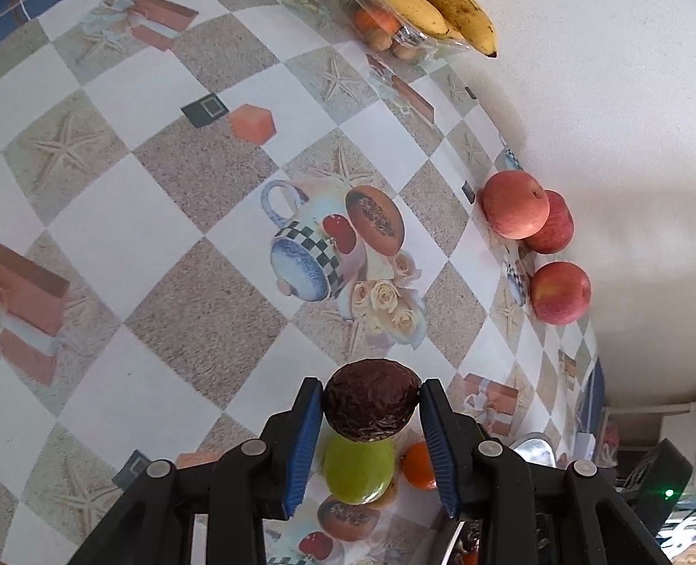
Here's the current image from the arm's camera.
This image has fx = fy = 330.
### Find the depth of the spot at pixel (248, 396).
15.6 centimeters

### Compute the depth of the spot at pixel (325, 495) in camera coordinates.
16.7 centimeters

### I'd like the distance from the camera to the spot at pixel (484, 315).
27.0 centimeters

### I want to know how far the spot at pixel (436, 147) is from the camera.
27.7 centimeters

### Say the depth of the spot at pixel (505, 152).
36.6 centimeters

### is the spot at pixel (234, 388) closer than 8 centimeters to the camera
no

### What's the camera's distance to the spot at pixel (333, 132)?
21.0 centimeters

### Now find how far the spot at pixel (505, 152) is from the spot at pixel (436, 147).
15.8 centimeters

